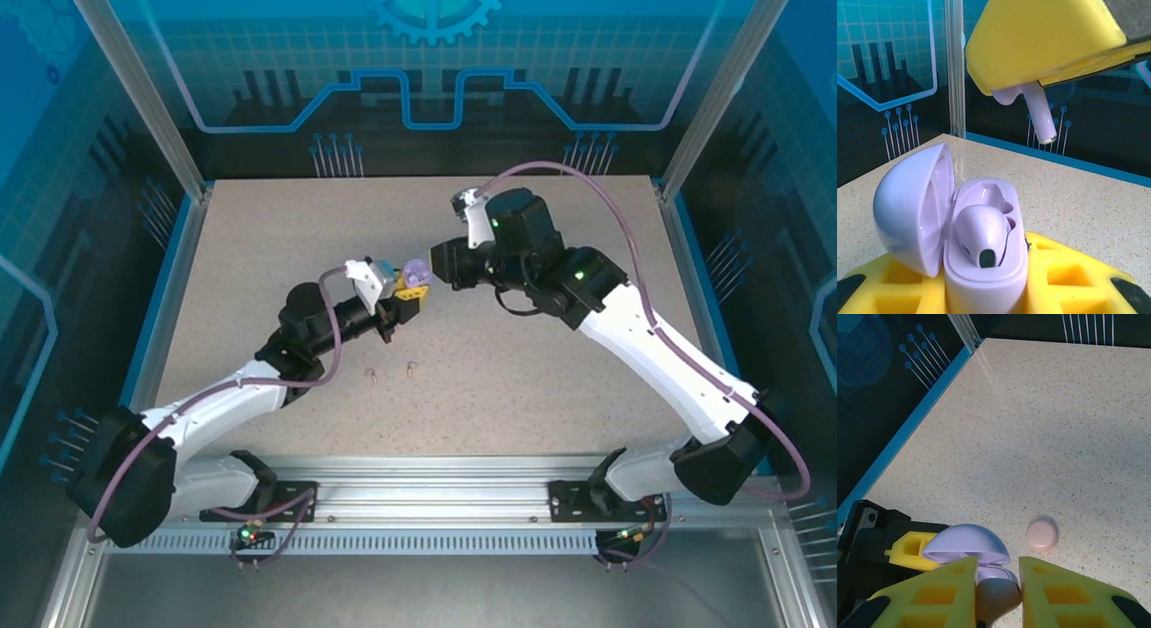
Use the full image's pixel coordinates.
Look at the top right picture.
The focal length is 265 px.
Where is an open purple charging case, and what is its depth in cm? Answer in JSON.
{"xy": [984, 292], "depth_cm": 5.4}
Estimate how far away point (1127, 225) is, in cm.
48.5
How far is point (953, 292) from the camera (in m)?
0.056
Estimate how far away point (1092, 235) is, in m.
0.465
